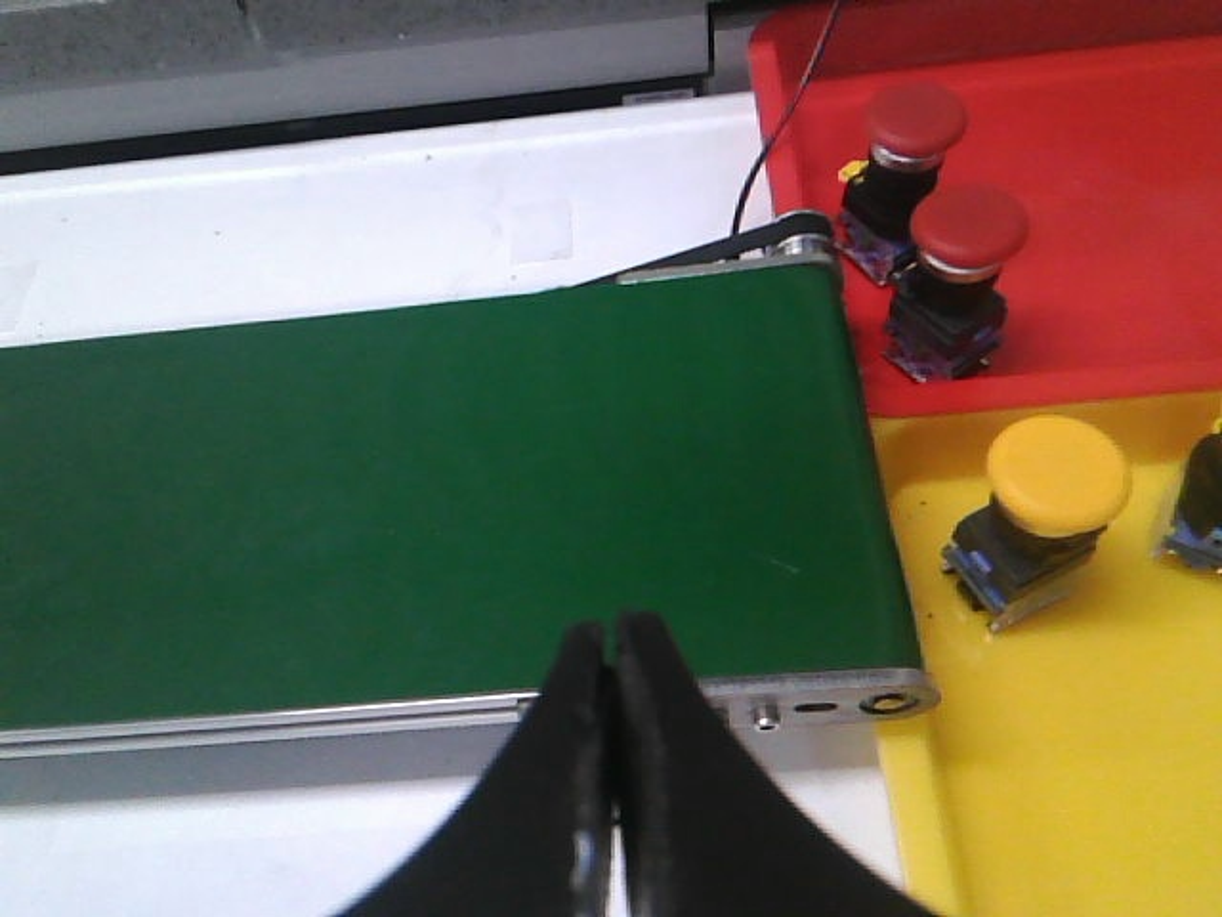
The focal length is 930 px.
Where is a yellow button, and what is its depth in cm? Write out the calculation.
Pixel: (1058, 472)
Edge pixels: (1058, 415), (1058, 535)
Apparent size = 535 - 415 = 120 px
Physical size: about 3.6 cm
Distance = focal length * physical size / apparent size = 930 * 3.6 / 120 = 27.9 cm
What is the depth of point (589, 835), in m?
0.071
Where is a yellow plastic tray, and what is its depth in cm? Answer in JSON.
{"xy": [1058, 788], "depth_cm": 28.4}
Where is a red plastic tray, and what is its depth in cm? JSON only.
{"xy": [1100, 138], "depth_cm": 43.8}
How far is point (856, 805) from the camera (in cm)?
29.0
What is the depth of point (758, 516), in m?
0.277
